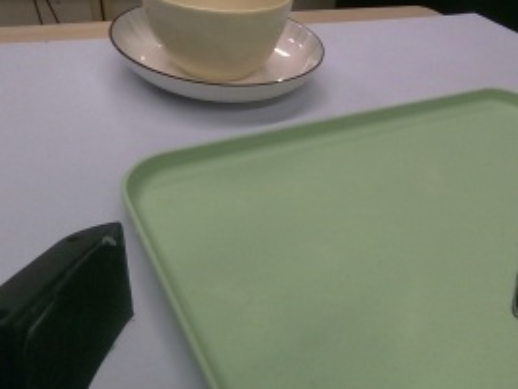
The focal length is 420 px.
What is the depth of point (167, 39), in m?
0.313
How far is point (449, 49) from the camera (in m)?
0.502
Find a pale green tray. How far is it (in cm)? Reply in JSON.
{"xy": [331, 229], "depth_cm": 24.1}
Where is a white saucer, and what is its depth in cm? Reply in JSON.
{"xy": [296, 59], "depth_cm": 38.6}
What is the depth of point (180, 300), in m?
0.191
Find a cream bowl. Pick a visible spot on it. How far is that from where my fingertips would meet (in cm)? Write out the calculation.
Where the fingertips would meet: at (316, 235), depth ≈ 11.2 cm
Cream bowl: at (217, 18), depth ≈ 28.7 cm
Ahead = object depth − fingertip depth = 28.7 − 11.2 = 17.5 cm
Right of the fingertips ≈ -5.1 cm
Down from the fingertips ≈ -13.8 cm
Total distance = √(ahead² + right² + down²) = √(17.5² + (-5.1)² + (-13.8)²) = 22.9 cm
